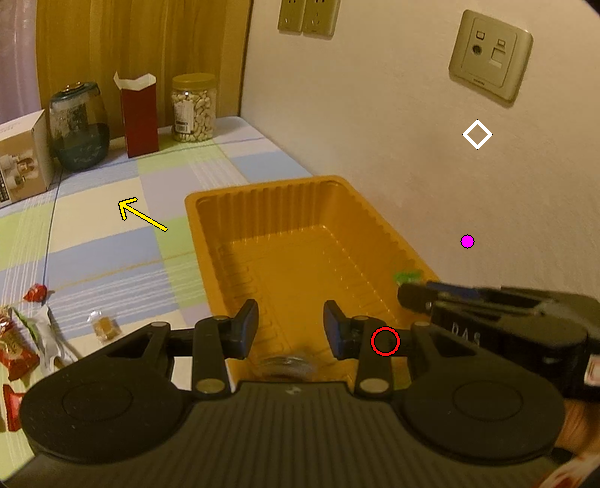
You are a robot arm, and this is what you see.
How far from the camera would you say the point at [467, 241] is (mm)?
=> 286 mm.
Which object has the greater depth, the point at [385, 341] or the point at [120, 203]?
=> The point at [120, 203].
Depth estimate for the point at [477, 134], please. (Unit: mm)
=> 238 mm.
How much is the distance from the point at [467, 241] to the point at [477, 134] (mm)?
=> 124 mm.
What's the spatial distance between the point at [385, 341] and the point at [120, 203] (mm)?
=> 422 mm.
